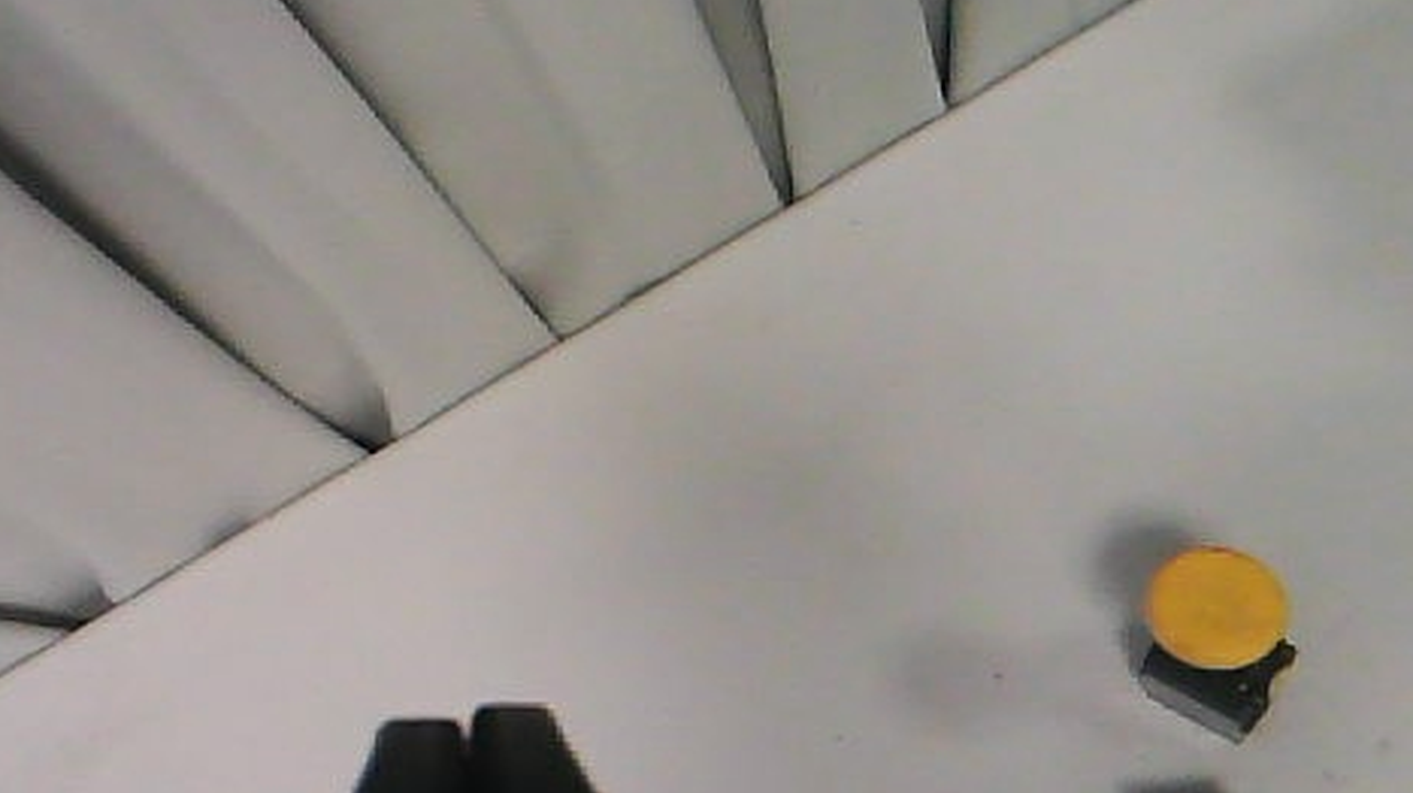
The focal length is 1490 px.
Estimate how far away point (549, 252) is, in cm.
60.7
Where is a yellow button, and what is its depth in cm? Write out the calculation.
Location: (1214, 603)
Opposite edges: (1217, 549), (1217, 667)
Apparent size = 667 - 549 = 118 px
True size: about 3.5 cm
Distance = focal length * true size / apparent size = 1490 * 3.5 / 118 = 44.2 cm
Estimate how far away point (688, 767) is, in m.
0.553
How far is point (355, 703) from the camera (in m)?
0.630
